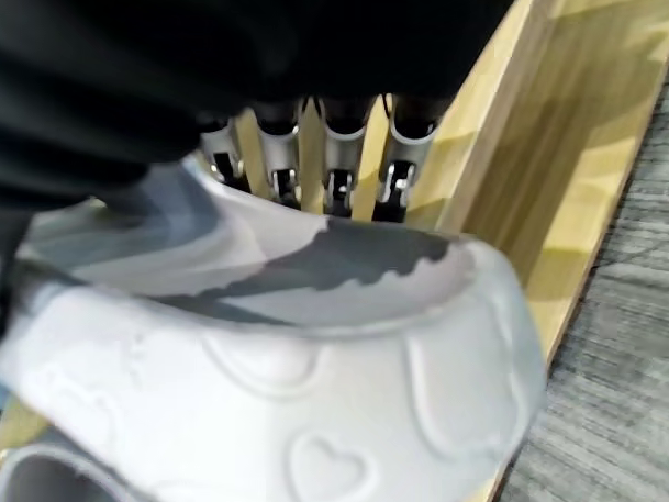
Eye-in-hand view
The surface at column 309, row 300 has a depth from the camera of ten centimetres.
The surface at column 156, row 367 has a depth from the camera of seven centimetres.
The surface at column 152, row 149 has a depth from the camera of seven centimetres.
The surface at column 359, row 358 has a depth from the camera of seven centimetres.
